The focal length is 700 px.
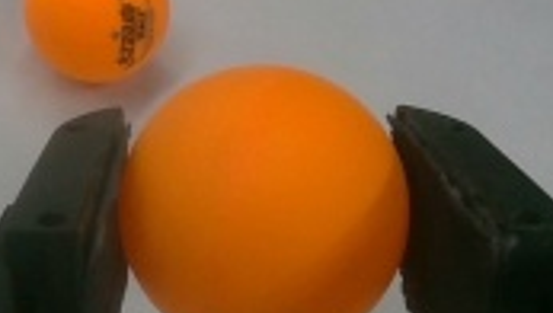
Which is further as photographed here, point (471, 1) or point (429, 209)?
point (471, 1)

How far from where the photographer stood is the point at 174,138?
0.252ft

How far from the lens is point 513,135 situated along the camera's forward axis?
0.239 m

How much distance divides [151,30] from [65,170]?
0.347 ft

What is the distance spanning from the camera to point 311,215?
0.240 ft

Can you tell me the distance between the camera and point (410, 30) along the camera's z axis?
0.251 m

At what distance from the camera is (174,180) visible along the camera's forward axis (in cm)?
7.5

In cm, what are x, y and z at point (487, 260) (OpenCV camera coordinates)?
(2.1, 1.0, 7.3)

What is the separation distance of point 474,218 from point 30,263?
0.046 m

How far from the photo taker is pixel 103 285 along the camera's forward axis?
78mm

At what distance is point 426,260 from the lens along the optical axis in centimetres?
8.7

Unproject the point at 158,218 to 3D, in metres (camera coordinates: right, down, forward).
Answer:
(-0.013, 0.007, 0.078)

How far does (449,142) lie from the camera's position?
0.088m

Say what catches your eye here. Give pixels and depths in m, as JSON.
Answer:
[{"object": "orange ball", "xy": [266, 209], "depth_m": 0.071}]

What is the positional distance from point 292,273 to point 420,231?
0.021m

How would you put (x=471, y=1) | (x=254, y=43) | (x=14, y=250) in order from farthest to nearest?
(x=471, y=1), (x=254, y=43), (x=14, y=250)

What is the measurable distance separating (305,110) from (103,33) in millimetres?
110
